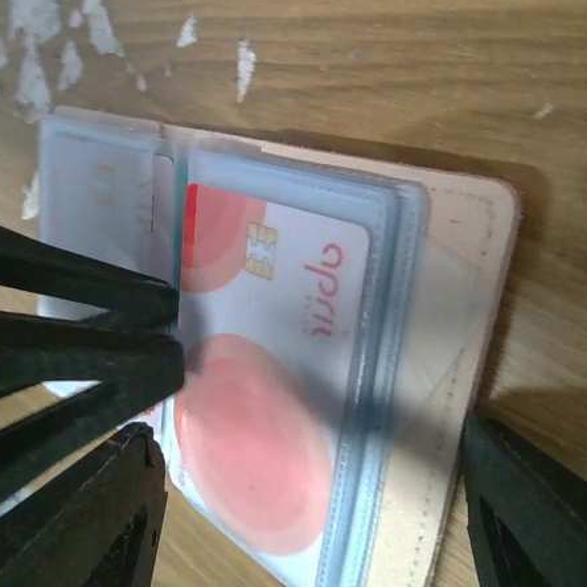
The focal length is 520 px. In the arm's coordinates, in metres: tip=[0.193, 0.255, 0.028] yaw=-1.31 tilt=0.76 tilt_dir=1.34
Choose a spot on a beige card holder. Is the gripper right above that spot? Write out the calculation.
Beige card holder: at (475, 213)
Spot straight below the gripper: (349, 429)
Offset right in the picture ≈ 0.023 m
Offset up in the picture ≈ 0.044 m
Picture right, in the arm's axes = (cos(yaw), sin(yaw)) = (cos(-1.31), sin(-1.31)) = (0.258, -0.966)
Picture up, in the arm's axes = (-sin(yaw), cos(yaw)) = (0.966, 0.258)
Move = offset right × picture right + offset up × picture up = 0.023 × (0.258, -0.966) + 0.044 × (0.966, 0.258) = (0.048, -0.011) m
New position = tip + move = (0.193, 0.255) + (0.048, -0.011) = (0.241, 0.244) m
Length of the move = √(0.048² + (-0.011)²) = 0.049 m
Lined up (within 0.02 m)? 0.049 ≥ 0.02, so no
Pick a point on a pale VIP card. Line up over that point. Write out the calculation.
Pale VIP card: at (273, 276)
Spot straight below the gripper: (349, 429)
Offset right in the picture ≈ -0.019 m
Offset up in the picture ≈ 0.030 m
Picture right, in the arm's axes = (cos(yaw), sin(yaw)) = (cos(-1.31), sin(-1.31)) = (0.258, -0.966)
Picture up, in the arm's axes = (-sin(yaw), cos(yaw)) = (0.966, 0.258)
Move = offset right × picture right + offset up × picture up = -0.019 × (0.258, -0.966) + 0.030 × (0.966, 0.258) = (0.024, 0.026) m
New position = tip + move = (0.193, 0.255) + (0.024, 0.026) = (0.217, 0.281) m
Length of the move = √(0.024² + 0.026²) = 0.035 m
Lined up before moving (within 0.02 m)? 0.035 ≥ 0.02, so no
